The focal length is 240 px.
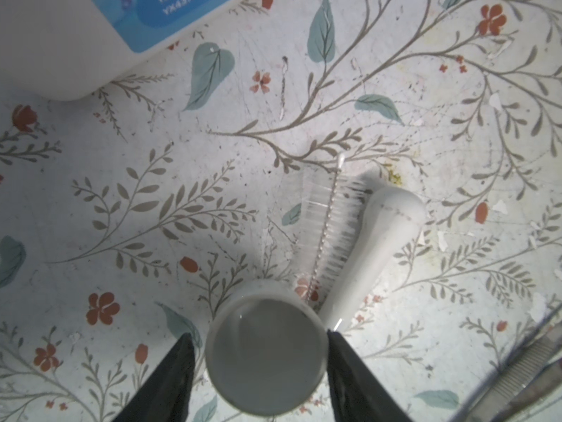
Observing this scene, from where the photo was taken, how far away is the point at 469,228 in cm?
13.8

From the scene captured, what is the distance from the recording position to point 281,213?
123mm

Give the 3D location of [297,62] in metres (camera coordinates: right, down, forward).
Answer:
(0.008, -0.070, 0.120)

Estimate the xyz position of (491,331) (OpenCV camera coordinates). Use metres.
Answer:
(0.116, 0.062, 0.143)

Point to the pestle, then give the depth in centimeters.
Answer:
[381, 248], 11.2 centimeters

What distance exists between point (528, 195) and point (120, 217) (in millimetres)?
216

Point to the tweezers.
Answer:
(542,365)

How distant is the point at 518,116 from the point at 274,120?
0.132 meters

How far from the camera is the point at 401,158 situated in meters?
0.131

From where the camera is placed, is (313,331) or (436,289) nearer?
(313,331)

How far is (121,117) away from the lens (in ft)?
0.357

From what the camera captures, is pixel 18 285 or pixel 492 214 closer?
pixel 18 285

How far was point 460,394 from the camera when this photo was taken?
142 mm

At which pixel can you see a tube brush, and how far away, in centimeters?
(323, 226), 12.6 centimeters

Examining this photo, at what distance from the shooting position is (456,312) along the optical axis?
0.457 ft

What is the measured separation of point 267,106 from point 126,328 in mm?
127

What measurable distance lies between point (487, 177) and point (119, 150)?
7.56 inches

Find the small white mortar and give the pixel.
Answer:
(266, 351)

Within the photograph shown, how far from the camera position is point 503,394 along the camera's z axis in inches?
5.44

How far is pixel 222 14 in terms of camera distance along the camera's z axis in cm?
11.4

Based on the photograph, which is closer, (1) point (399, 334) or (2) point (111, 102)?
(2) point (111, 102)
